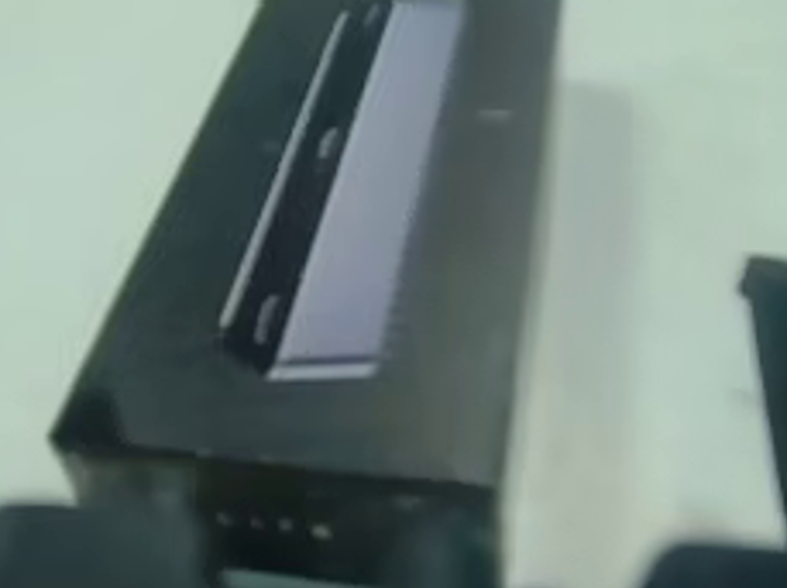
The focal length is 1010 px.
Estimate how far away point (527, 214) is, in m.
0.142
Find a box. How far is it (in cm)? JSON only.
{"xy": [300, 369], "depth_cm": 12.7}
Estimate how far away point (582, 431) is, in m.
0.146
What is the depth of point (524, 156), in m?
0.151
